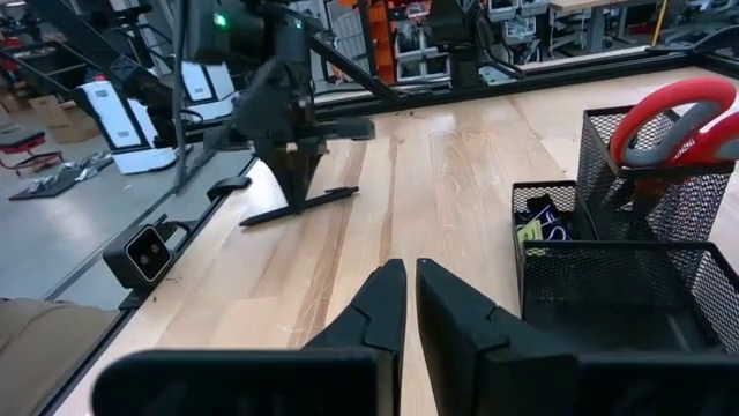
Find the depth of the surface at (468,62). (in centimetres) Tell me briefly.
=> Approximately 64.4 centimeters.
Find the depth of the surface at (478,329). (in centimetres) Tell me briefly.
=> Approximately 6.3 centimeters.
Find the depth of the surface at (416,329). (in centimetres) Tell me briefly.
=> Approximately 26.3 centimeters.
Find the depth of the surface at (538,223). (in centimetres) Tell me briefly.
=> Approximately 29.3 centimeters.
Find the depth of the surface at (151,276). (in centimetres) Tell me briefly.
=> Approximately 35.6 centimeters.
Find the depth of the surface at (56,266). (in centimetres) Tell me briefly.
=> Approximately 203.0 centimeters.
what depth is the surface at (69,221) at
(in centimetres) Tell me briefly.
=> The depth is 250.9 centimeters.
